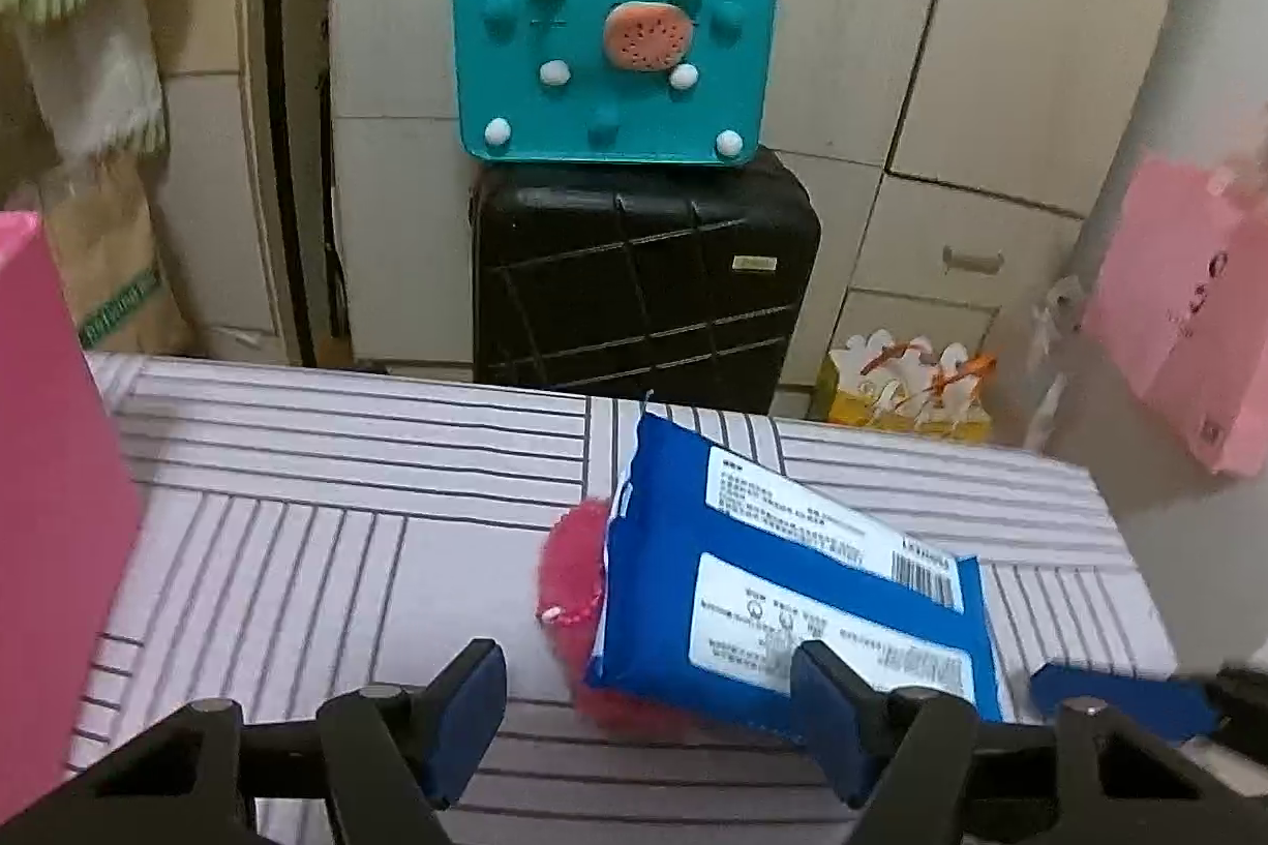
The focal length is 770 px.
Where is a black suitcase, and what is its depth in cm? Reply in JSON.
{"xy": [612, 278], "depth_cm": 75.2}
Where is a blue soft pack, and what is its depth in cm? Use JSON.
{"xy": [727, 563], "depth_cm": 18.4}
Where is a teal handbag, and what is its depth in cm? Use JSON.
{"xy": [583, 54], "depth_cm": 63.3}
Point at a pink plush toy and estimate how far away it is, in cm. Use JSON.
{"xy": [572, 559], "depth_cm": 19.6}
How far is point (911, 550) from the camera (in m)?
0.220
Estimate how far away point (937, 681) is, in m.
0.193
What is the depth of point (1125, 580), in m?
0.264
